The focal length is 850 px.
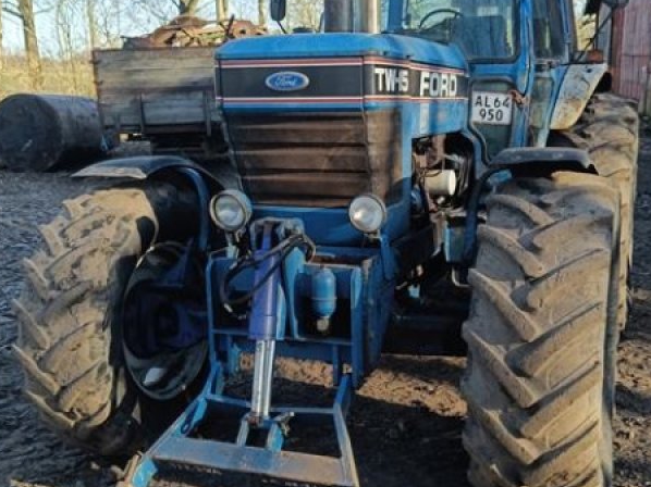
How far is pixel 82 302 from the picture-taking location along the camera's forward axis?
338cm

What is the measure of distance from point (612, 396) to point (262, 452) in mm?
1505

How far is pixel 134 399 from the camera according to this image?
363 centimetres

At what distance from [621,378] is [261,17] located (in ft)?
74.7

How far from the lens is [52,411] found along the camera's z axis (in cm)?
336

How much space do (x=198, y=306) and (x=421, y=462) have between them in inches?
49.0

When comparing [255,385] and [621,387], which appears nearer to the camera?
[255,385]

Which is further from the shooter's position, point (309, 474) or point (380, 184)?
point (380, 184)

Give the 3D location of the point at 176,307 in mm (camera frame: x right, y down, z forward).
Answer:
(-681, 293, 3929)

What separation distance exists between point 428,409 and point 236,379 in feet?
3.62

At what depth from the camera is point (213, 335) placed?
356cm

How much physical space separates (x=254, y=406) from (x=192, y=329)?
822 mm

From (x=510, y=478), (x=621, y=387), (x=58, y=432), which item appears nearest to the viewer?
(x=510, y=478)

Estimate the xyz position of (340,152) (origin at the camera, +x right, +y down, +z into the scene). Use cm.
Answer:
(6, -37, 350)

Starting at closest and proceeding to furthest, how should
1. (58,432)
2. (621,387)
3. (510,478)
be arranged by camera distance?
(510,478) → (58,432) → (621,387)

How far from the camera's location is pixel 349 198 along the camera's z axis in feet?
11.8

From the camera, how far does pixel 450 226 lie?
4.35 metres

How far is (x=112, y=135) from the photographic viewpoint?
37.5 ft

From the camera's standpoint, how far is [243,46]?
348cm

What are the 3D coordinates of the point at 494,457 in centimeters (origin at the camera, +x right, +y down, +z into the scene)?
(57, 72, 282)

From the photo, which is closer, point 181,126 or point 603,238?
point 603,238

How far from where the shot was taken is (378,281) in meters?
3.54

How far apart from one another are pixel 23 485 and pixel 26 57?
19112 millimetres
